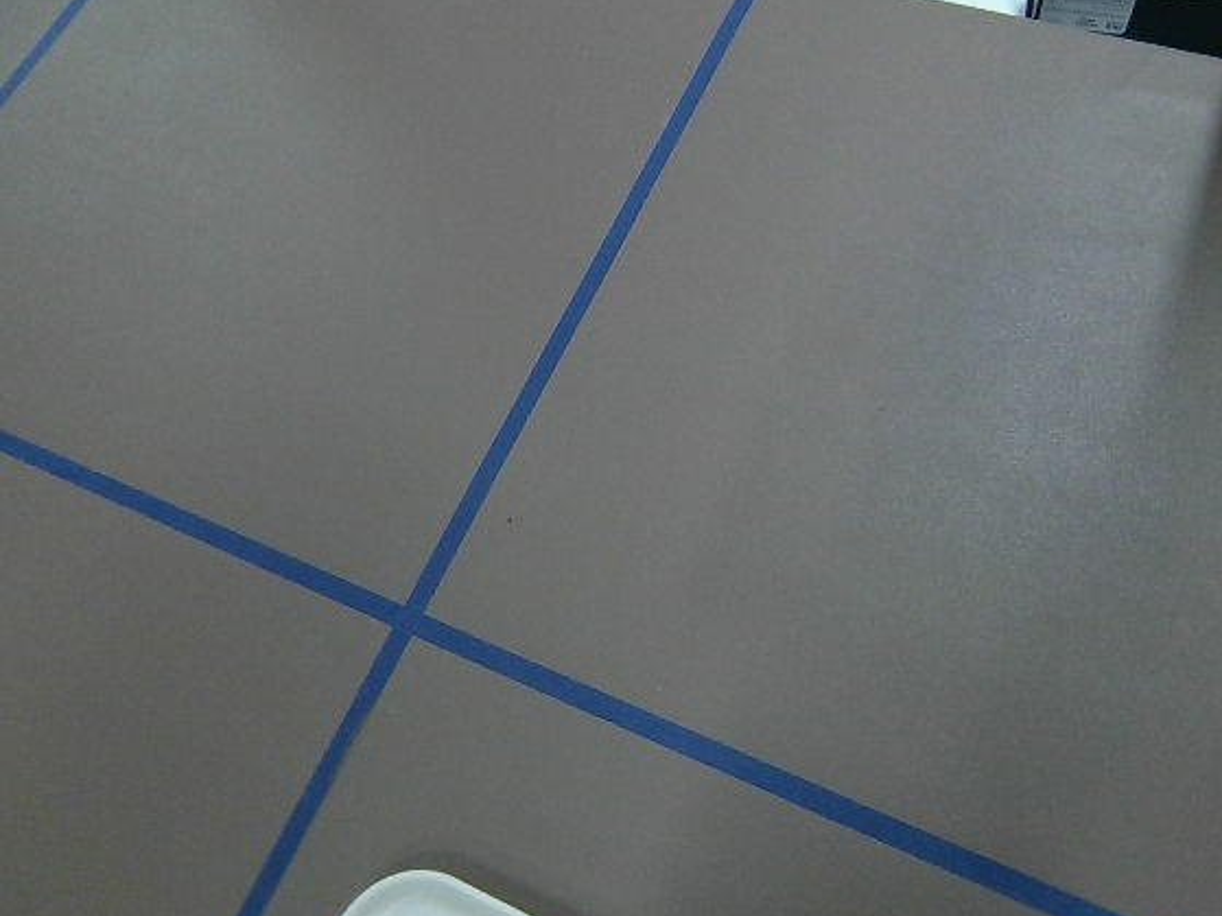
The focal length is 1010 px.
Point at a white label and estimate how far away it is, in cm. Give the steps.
Position in the image: (1076, 7)
Edges: (1040, 5), (1131, 14)
Span in the image = √((1131 - 1040)² + (14 - 5)²) = 91 px
Real span ≈ 5.2 cm
Distance from the camera = focal length · real span / span in the image = 1010 · 5.2 / 91 = 57.7 cm
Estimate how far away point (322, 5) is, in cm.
59.3
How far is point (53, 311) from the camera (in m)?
0.530
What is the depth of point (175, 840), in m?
0.413
